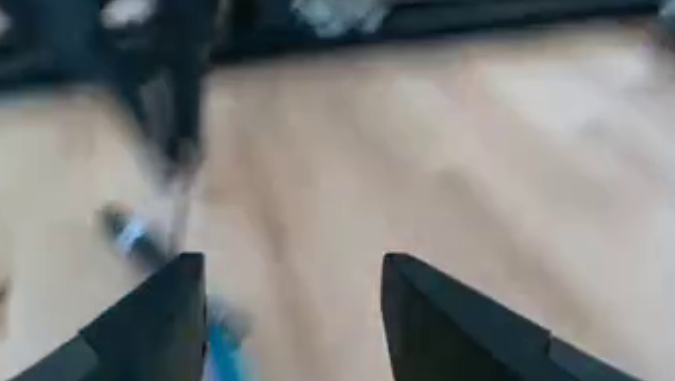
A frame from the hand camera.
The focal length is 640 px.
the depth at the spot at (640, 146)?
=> 15.2 inches
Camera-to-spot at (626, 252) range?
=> 12.1 inches
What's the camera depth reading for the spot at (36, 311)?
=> 10.2 inches
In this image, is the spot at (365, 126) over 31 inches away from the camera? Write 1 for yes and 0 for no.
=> 0
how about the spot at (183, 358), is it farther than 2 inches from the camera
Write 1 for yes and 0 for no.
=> 1
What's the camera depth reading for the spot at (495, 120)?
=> 16.3 inches
